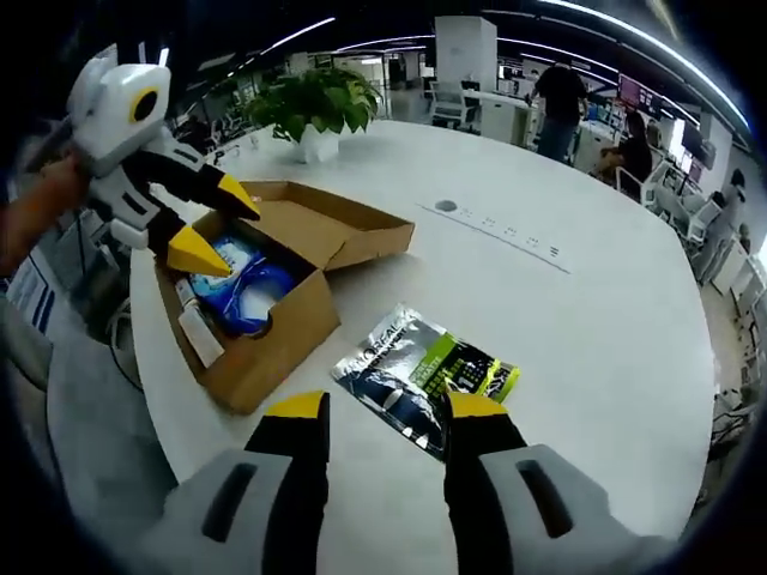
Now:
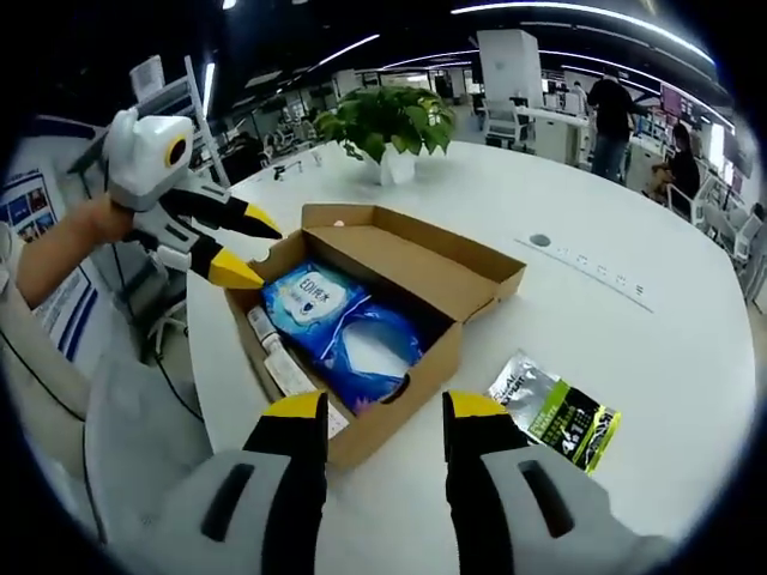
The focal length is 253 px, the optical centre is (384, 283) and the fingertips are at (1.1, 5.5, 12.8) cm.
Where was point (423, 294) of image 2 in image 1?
[297, 248]
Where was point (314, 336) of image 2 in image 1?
[220, 295]
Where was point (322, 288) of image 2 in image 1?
[232, 255]
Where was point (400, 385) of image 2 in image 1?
[267, 324]
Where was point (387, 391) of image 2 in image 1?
[258, 329]
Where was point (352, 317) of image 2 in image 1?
[248, 276]
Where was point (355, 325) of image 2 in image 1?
[252, 283]
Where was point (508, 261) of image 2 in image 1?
[387, 218]
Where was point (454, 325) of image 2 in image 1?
[316, 272]
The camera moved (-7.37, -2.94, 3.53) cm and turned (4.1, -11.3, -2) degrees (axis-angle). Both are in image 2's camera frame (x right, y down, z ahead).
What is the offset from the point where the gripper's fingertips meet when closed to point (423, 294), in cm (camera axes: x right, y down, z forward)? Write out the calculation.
Match in image 1: (297, 248)
Lens distortion: small
Without the rotation = (297, 248) rotated by (-4.1, 11.3, 2) degrees = (351, 266)
Disparity in x = 351 - 423 = -72 px
Pixels from centre = 351 - 384 = -33 px
Depth = (focal length * move right - pixels from centre * move ahead) / disparity = (253 * (-7.37) - (-33) * 3.53) / (-72) = (-1864.61 - (-116.49)) / (-72) = -1748.12 / (-72) = 24.3 cm
Right of the camera = (x - centre x) * depth / focal length = (423 - 384) * 24.3 / 253 = 3.7 cm
Down from the camera = (y - centre y) * depth / focal length = (294 - 283) * 24.3 / 253 = 1.1 cm
From the fingertips = (right, down, depth) - fingertips = (3.7, 1.1, 24.3) - (1.1, 5.5, 12.8) = (2.6, -4.4, 11.5) cm
Between the fingers? no
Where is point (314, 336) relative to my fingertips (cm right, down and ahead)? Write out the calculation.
Match in image 1: (220, 295)
Lens distortion: too large to triangulate
Depth ≈ 27.6 cm
Right of the camera ≈ -7.9 cm
Down from the camera ≈ 6.0 cm
From the fingertips = (right, down, depth) - fingertips = (-7.9, 6.0, 27.6) - (1.1, 5.5, 12.8) = (-9.0, 0.5, 14.8) cm
Between the fingers? no
